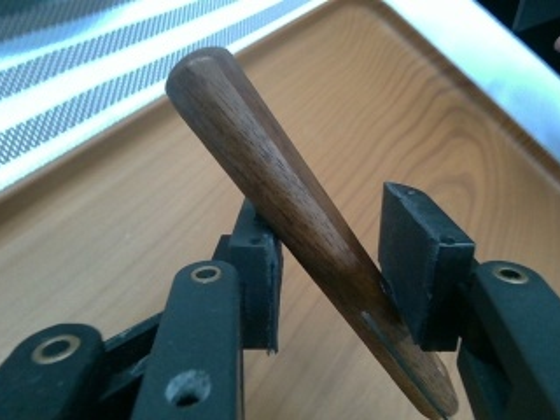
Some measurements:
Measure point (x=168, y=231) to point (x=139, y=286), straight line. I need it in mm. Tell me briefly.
It comes to 23 millimeters.
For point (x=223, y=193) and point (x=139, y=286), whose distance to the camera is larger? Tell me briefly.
point (x=223, y=193)
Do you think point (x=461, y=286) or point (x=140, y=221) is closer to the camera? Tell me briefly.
Point (x=461, y=286), it seems.
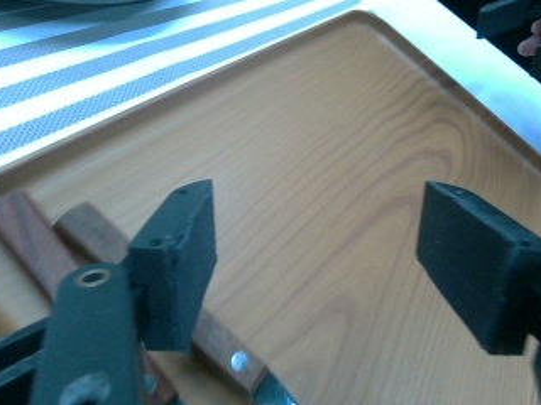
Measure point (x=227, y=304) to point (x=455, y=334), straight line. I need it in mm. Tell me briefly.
It comes to 130 millimeters.
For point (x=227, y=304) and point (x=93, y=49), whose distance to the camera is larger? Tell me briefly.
point (x=93, y=49)
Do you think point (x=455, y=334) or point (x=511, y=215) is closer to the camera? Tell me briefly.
Point (x=455, y=334), it seems.
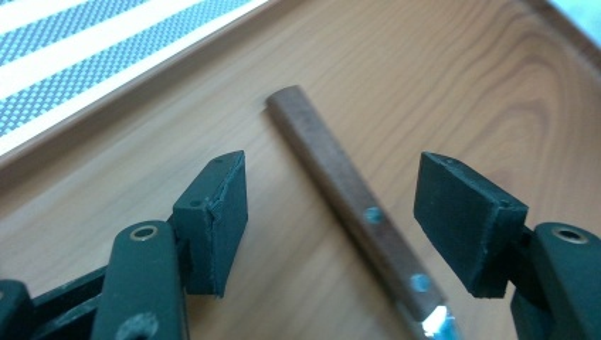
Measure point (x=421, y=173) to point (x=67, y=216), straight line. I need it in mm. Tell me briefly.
It comes to 111 millimeters.
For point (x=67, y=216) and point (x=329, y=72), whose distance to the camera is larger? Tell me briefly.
point (x=329, y=72)
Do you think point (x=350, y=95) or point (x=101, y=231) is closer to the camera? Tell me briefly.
Point (x=101, y=231), it seems.
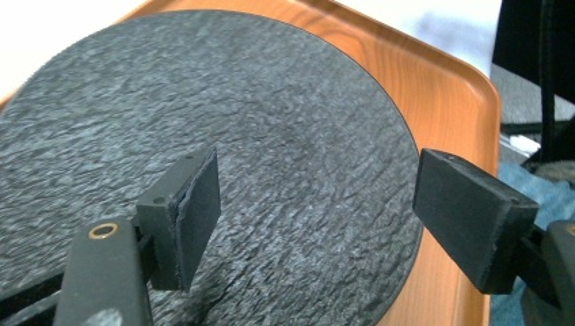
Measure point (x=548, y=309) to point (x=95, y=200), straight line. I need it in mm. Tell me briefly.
It comes to 158 millimeters.
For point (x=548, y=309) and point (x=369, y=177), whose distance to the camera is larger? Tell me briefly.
point (x=369, y=177)
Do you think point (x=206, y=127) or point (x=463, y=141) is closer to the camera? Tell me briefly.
Point (x=206, y=127), it seems.
